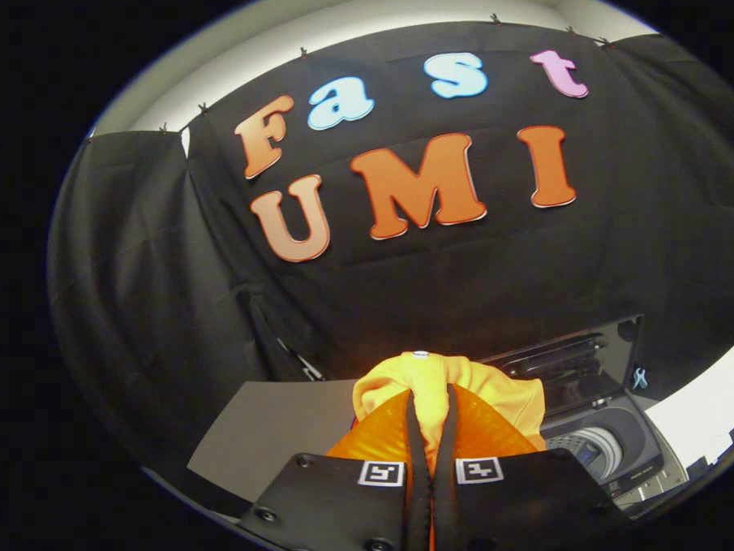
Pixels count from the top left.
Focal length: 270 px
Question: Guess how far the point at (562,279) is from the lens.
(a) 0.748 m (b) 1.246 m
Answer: a

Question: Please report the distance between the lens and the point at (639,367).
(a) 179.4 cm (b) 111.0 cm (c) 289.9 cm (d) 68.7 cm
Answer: d

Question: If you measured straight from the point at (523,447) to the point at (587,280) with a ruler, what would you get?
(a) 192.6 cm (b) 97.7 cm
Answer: b

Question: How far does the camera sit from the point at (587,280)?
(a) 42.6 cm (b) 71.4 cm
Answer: b

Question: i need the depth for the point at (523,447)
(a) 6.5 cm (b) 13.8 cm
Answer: a

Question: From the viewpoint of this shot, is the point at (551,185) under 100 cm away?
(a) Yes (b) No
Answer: a

